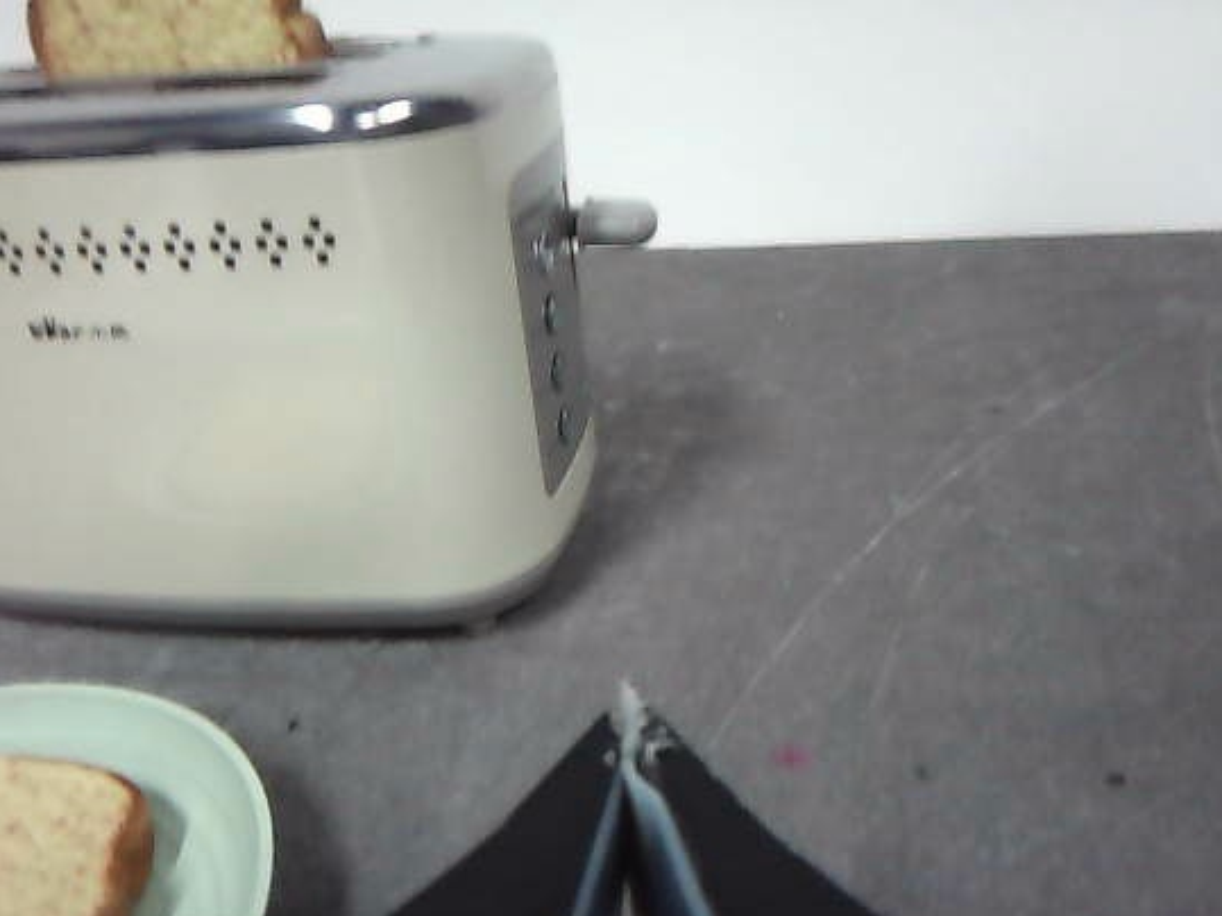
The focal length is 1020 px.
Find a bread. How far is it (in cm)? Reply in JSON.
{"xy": [282, 39], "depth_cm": 34.6}
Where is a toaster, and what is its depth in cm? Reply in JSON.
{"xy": [236, 329], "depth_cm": 29.6}
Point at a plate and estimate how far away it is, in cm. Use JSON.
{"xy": [200, 787], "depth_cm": 29.1}
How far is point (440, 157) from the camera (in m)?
0.279
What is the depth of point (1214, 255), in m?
0.663
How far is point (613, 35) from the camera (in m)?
0.690
